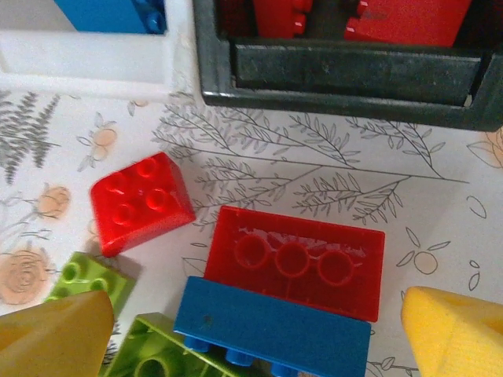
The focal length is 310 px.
Panning which way, left or right, would be sensible if you want the green lego @ column 152, row 351 centred in the shot?
left
From the point of view of a person staring straight into this camera, is the green lego @ column 152, row 351 toward their right or left?
right
